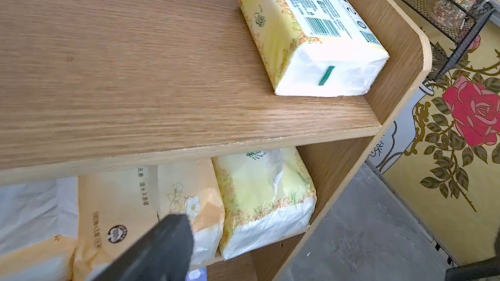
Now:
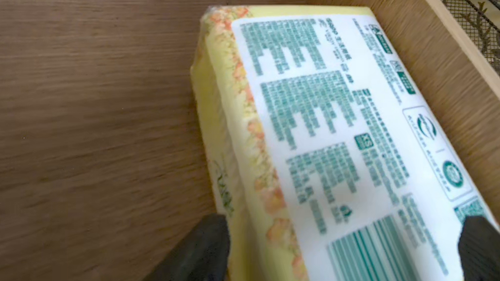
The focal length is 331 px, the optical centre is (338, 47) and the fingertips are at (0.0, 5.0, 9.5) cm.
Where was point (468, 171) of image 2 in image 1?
[369, 28]
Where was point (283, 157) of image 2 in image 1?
out of view
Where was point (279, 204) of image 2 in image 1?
[286, 5]
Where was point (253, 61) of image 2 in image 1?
out of view
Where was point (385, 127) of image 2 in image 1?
[330, 2]
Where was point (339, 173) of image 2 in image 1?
[309, 5]
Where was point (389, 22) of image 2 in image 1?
out of view
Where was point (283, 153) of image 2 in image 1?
out of view
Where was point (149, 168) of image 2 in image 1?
[221, 24]
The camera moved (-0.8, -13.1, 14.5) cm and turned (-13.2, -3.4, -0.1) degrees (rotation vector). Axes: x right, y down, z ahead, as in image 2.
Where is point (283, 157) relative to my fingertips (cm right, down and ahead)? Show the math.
Match in image 1: out of view, so can't triangulate
Estimated depth ≈ 10.5 cm
Right of the camera ≈ -1.7 cm
Down from the camera ≈ 3.3 cm
From the fingertips = (right, down, depth) − fingertips = (-1.7, 3.3, 10.5) − (0.0, 5.0, 9.5) = (-1.7, -1.7, 1.0) cm
If I closed now, would that point be between the fingertips? no
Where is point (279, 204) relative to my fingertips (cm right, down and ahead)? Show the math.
Match in image 1: (286, 5)
Lens distortion: small
Corrected for the turn = (286, 5) rotated by (13.2, 3.4, 0.1) degrees = (304, -76)
Shift in y = -76 − 204 = -280 px
Pixels from centre = -76 − 47 = -123 px
Depth = (focal length × move down − pixels from centre × move ahead) ÷ shift = (331 × (-13.1) − (-123) × 14.5) ÷ (-280) = (-4336.1 − (-1783.5)) ÷ (-280) = -2552.6 ÷ (-280) = 9.1 cm
Right of the camera ≈ -1.6 cm
Down from the camera ≈ 4.1 cm
From the fingertips = (right, down, depth) − fingertips = (-1.6, 4.1, 9.1) − (0.0, 5.0, 9.5) = (-1.6, -0.9, -0.4) cm
If I closed now, would that point be between the fingertips? maybe
